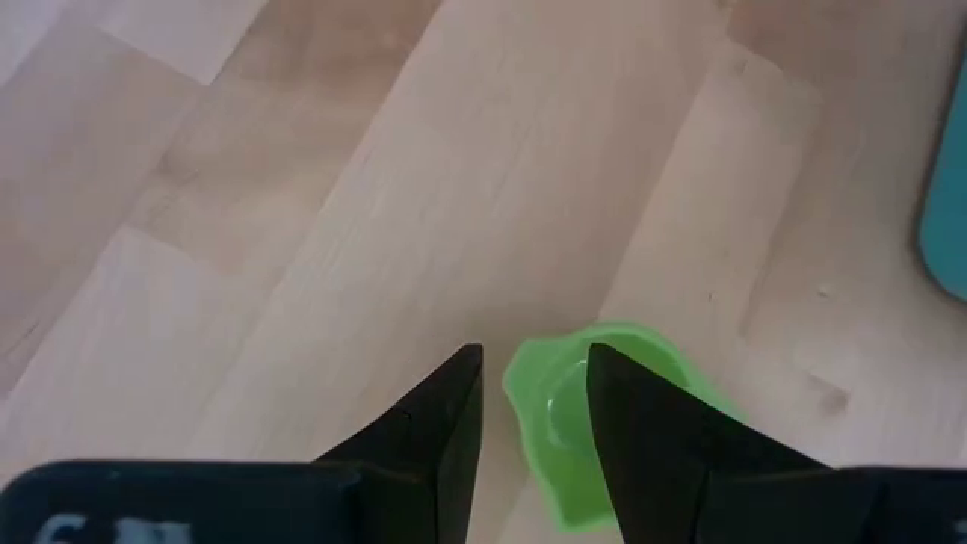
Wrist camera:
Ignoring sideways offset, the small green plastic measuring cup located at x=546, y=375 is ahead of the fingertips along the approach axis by 2.3 cm.
